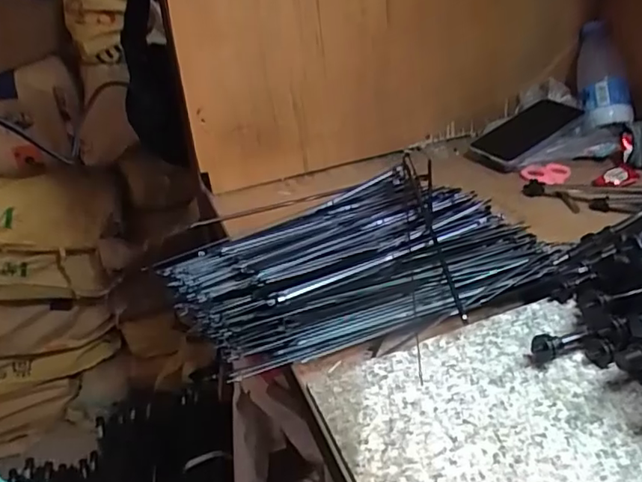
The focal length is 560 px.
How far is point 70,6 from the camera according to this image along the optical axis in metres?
1.094

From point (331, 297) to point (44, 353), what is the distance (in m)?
1.132

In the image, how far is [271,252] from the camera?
0.517 metres

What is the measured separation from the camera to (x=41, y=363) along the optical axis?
4.515ft

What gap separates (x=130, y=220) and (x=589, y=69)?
0.896 metres

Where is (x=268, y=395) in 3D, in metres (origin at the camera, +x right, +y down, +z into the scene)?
(-0.074, 0.218, 0.791)

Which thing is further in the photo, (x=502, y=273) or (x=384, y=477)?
(x=502, y=273)

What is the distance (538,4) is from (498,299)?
48.9cm

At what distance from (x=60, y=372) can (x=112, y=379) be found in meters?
0.125

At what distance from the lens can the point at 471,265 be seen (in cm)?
50.9

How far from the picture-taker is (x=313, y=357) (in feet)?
1.504

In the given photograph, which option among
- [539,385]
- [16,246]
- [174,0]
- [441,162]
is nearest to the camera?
[539,385]

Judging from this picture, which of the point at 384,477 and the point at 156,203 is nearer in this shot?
the point at 384,477

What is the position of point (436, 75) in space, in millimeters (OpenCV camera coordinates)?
(160, -228, 772)

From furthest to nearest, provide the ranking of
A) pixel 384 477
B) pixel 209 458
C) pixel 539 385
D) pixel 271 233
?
pixel 209 458 > pixel 271 233 > pixel 539 385 > pixel 384 477

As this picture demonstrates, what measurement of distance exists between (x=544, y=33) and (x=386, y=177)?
14.42 inches

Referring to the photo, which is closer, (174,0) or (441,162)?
(174,0)

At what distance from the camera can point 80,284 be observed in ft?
3.999

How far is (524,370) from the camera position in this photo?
41.8 cm

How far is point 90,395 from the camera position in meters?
1.421

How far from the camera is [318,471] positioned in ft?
2.628

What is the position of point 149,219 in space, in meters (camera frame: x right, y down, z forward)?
(-0.364, -0.045, 1.190)

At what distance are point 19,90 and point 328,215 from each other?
2.426 ft
